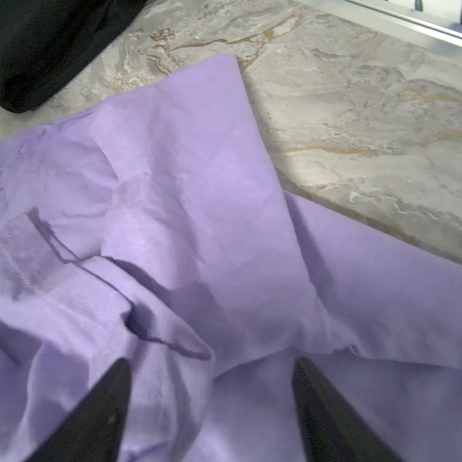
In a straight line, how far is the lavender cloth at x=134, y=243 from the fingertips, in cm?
7.7
